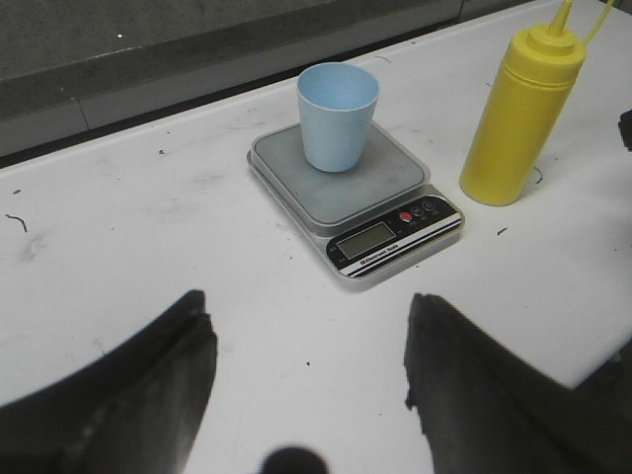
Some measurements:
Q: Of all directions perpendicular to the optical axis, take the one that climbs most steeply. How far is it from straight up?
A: 50 degrees
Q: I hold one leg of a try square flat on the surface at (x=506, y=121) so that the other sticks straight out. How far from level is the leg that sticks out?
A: 2 degrees
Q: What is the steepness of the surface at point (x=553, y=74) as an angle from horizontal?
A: 83 degrees
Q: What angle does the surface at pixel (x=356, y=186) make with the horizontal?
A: 3 degrees
